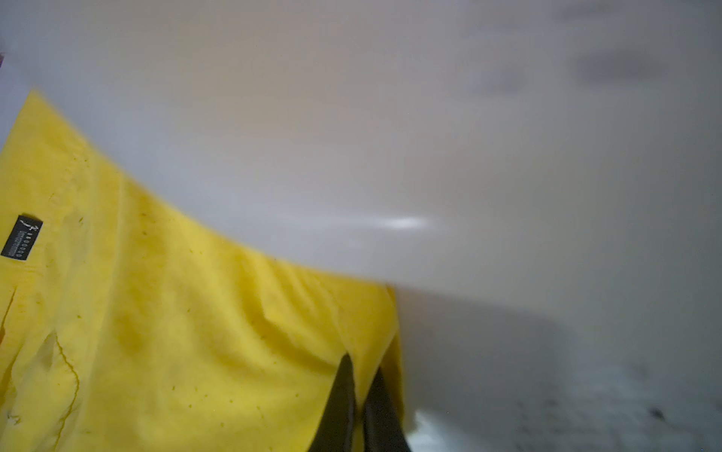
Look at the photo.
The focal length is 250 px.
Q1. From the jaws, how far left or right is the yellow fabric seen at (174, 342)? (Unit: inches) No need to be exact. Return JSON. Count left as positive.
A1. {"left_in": 3}

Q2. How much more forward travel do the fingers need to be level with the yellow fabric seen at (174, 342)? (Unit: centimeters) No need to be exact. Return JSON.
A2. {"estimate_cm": 2}

